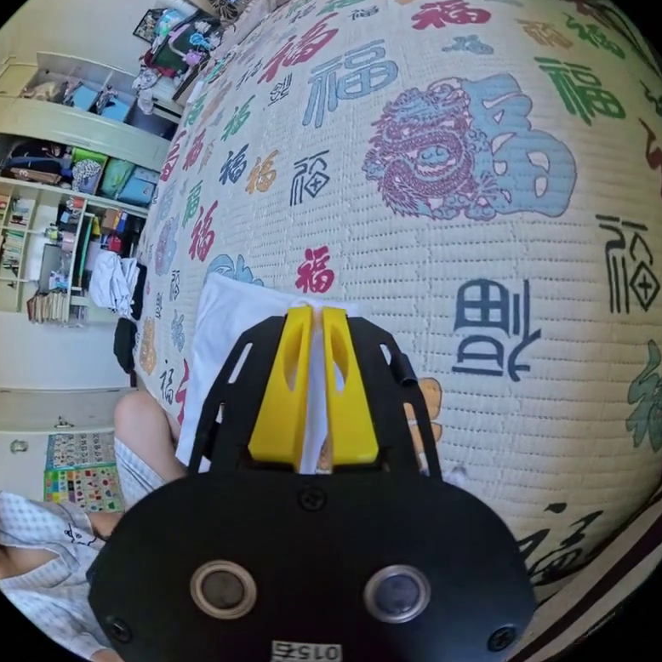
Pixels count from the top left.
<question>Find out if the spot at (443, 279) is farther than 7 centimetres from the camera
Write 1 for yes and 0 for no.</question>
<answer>1</answer>
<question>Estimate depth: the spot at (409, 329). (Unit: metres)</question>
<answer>Approx. 0.175 metres</answer>
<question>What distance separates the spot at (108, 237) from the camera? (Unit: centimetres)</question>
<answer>Approx. 159.6 centimetres</answer>
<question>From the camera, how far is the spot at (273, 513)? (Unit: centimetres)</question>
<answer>Approx. 4.3 centimetres</answer>
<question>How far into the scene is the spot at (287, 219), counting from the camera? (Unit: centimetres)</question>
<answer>Approx. 24.8 centimetres</answer>
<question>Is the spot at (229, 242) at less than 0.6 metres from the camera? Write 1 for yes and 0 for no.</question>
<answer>1</answer>
